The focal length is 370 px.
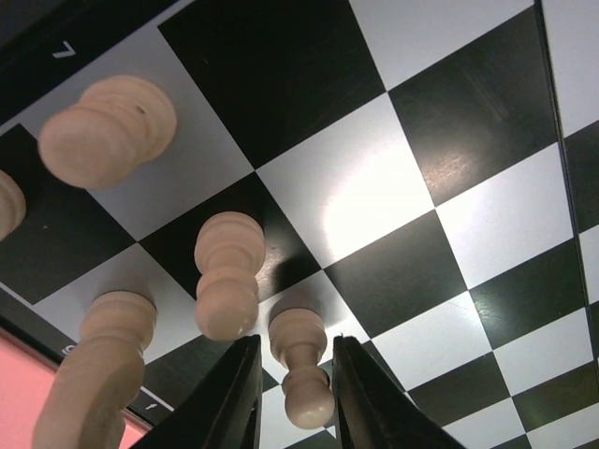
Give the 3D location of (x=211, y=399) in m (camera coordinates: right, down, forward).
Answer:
(-0.014, 0.029, 0.061)

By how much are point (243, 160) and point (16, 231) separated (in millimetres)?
51

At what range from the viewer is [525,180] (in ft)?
0.292

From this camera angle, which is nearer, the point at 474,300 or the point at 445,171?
the point at 445,171

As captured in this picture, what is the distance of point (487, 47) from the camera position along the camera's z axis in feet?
0.237

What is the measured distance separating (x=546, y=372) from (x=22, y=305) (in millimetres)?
166

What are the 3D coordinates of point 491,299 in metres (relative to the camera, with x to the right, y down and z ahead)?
(0.058, 0.022, 0.108)

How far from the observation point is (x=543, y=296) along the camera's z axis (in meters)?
0.110

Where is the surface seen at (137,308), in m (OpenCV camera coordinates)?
(-0.038, 0.019, 0.087)

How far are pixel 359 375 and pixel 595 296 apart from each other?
0.308 feet

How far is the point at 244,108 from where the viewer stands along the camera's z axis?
72 millimetres

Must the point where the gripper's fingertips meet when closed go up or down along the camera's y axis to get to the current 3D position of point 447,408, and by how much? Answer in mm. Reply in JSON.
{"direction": "down", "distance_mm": 33}

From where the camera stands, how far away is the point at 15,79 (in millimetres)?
64

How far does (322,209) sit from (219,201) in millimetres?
23

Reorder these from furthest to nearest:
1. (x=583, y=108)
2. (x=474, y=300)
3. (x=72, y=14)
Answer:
(x=474, y=300)
(x=583, y=108)
(x=72, y=14)

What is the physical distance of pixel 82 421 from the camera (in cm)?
6.1

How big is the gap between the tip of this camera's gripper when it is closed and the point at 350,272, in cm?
2.6

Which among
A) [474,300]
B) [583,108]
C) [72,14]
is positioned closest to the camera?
[72,14]

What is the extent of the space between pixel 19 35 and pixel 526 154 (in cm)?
10.5

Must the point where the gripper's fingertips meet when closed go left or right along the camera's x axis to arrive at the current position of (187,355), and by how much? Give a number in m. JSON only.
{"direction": "left", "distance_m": 0.031}

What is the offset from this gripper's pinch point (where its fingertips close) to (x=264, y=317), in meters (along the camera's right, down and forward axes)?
(-0.009, -0.010, 0.004)

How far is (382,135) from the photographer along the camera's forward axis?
7.8 centimetres

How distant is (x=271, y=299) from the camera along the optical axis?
0.096 m

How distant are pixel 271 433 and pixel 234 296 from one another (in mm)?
87

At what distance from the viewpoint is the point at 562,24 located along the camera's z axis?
72 millimetres

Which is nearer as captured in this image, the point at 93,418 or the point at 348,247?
the point at 93,418

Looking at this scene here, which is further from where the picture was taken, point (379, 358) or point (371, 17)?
point (379, 358)
